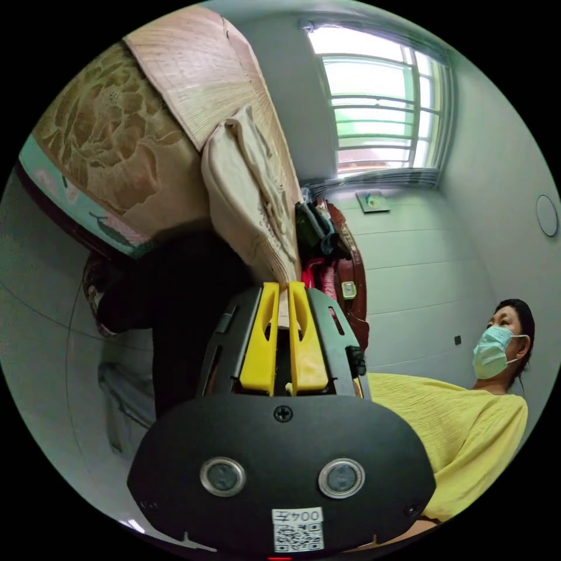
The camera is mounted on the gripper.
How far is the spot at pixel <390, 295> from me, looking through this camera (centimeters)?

159.8 centimeters.

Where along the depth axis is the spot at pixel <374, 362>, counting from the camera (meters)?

1.388 meters.

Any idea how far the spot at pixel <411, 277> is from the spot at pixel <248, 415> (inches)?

85.3 inches.

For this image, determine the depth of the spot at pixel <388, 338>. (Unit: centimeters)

143.4 centimeters.

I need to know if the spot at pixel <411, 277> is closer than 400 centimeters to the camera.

Yes.

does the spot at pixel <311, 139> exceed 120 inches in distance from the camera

No.

